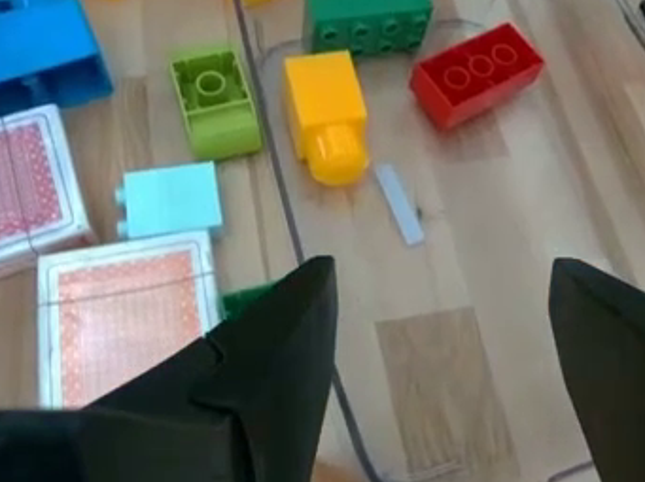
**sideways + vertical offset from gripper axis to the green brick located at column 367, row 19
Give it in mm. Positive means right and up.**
-25, 27

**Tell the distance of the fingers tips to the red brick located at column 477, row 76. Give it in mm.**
219

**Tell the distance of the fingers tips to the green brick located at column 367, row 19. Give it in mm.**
223

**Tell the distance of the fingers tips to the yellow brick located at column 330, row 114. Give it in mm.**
178

